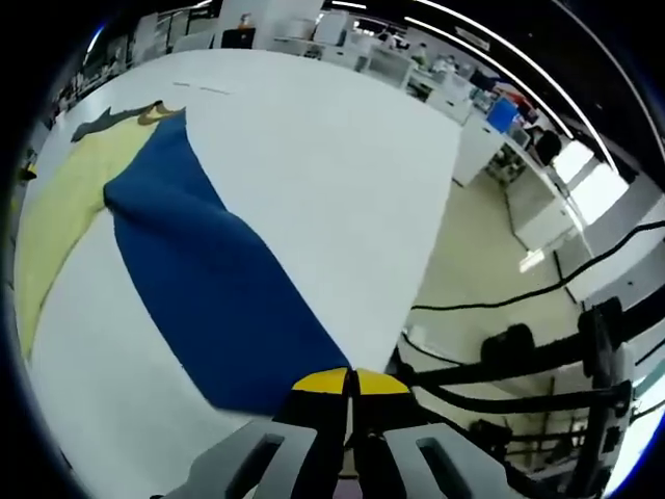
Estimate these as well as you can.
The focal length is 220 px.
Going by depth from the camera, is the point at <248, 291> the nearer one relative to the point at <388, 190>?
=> Yes.
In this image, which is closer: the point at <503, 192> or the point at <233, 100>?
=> The point at <233, 100> is nearer.
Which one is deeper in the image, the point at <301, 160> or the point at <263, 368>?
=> I'd go with the point at <301, 160>.
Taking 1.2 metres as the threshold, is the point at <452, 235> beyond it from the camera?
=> Yes.
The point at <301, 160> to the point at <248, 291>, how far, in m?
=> Straight line: 0.168 metres.
